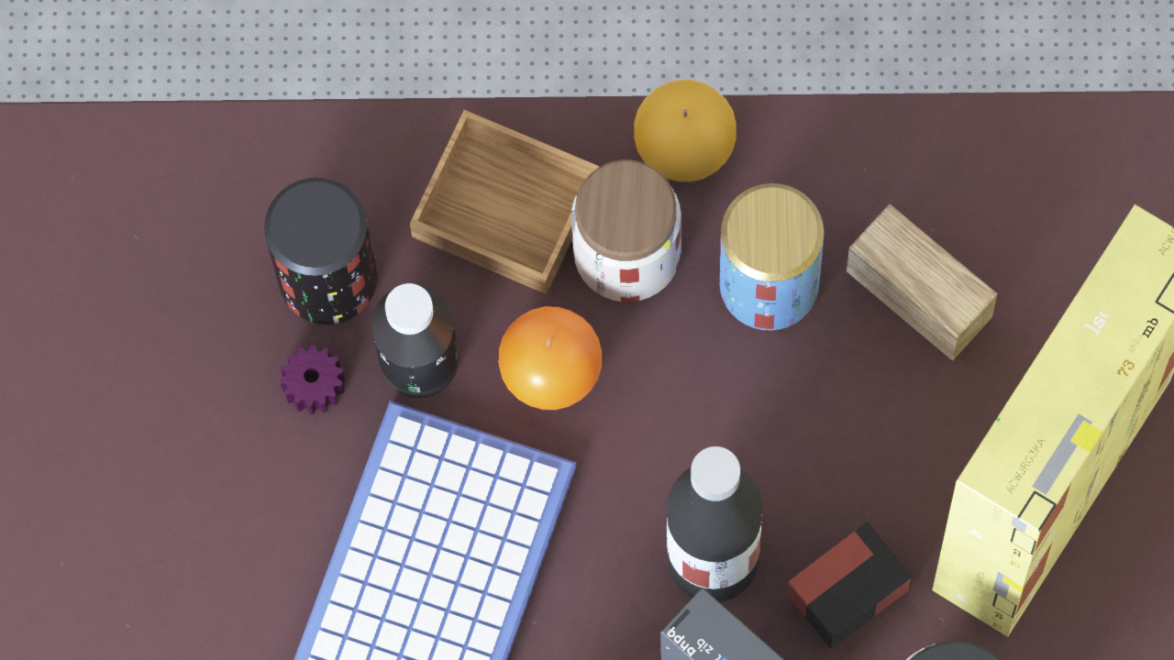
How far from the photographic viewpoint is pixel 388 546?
3160 mm

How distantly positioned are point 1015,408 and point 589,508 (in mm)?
391

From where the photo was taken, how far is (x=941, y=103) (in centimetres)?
325.5

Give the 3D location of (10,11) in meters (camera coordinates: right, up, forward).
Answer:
(-0.507, 0.280, 4.259)

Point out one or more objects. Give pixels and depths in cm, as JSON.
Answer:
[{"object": "block", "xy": [921, 281], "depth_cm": 316.0}, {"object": "box", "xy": [1063, 428], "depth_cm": 288.9}]

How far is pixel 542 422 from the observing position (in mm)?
3199

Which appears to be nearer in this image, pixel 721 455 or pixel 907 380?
pixel 721 455

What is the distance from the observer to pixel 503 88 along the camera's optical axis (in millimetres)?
4231

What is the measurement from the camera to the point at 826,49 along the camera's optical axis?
13.894 ft

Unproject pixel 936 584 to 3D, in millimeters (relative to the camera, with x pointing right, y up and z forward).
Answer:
(227, -165, 3140)

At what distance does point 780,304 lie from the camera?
10.340ft

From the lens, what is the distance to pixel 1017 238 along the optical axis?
127.06 inches

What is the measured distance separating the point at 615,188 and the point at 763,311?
0.13 meters

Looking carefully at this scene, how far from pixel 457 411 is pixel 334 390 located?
8.3cm

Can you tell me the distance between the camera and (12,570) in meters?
3.18

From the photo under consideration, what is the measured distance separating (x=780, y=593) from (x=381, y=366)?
11.89 inches

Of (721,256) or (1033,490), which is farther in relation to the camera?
(721,256)
